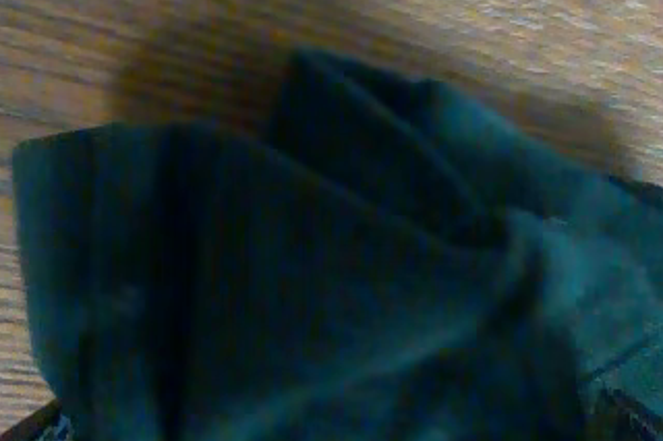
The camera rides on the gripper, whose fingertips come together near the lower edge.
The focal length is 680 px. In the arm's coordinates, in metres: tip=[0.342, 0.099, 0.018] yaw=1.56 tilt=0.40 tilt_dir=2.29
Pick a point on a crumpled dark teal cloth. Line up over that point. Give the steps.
Crumpled dark teal cloth: at (365, 295)
Spot straight below the gripper: (337, 429)
Offset right in the image ≈ 0.003 m
Offset up in the image ≈ 0.021 m
Image right, in the arm's axes = (cos(yaw), sin(yaw)) = (cos(1.56), sin(1.56)) = (0.011, 1.000)
Image up, in the arm's axes = (-sin(yaw), cos(yaw)) = (-1.000, 0.011)
Move = offset right · image right + offset up · image up = 0.003 · (0.011, 1.000) + 0.021 · (-1.000, 0.011) = (-0.021, 0.003) m
Target = tip + move = (0.342, 0.099) + (-0.021, 0.003) = (0.321, 0.102) m
Length of the move = √((-0.021)² + 0.003²) = 0.021 m
Already lined up (within 0.02 m)? 0.021 ≥ 0.02, so no
